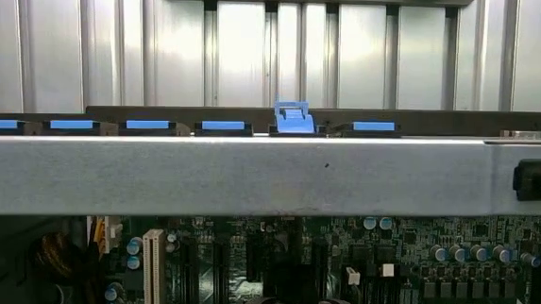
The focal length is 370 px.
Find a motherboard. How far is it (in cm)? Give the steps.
Location: (458, 271)
Endpoints: (107, 280), (534, 268)
Size in the image = √((534 - 107)² + (280 - 268)²) = 427 px
True size ≈ 27.3 cm
Depth = focal length · true size / size in the image = 370 · 27.3 / 427 = 23.7 cm
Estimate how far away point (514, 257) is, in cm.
23.6
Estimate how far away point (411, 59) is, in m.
0.24
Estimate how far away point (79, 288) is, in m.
0.22
